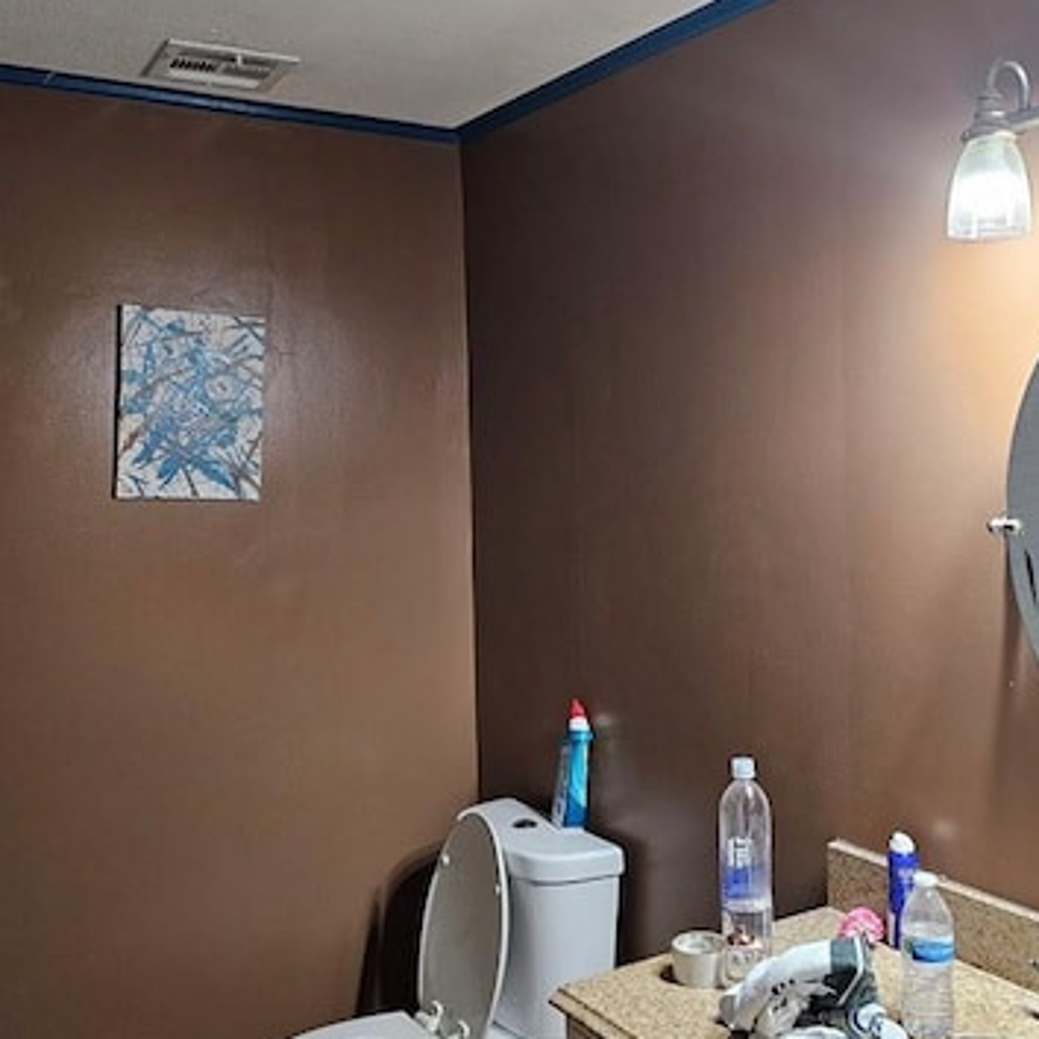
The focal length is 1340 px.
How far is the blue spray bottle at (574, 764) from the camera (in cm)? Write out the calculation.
Edge pixels: (577, 699), (569, 829)
Physical span ≈ 25.2 cm
Span in pixels = √((577 − 569)² + (829 − 699)²) = 130 px
Distance = focal length × physical span / span in pixels = 1340 × 25.2 / 130 = 259.8 cm
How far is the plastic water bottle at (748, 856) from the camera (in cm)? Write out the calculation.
Edge pixels: (745, 755), (745, 975)
Physical span ≈ 32.5 cm
Span in pixels = 975 − 755 = 220 px
Distance = focal length × physical span / span in pixels = 1340 × 32.5 / 220 = 198.0 cm
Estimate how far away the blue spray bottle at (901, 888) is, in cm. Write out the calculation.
Edge pixels: (897, 830), (897, 945)
Physical span ≈ 16.1 cm
Span in pixels = 945 − 830 = 115 px
Distance = focal length × physical span / span in pixels = 1340 × 16.1 / 115 = 187.6 cm
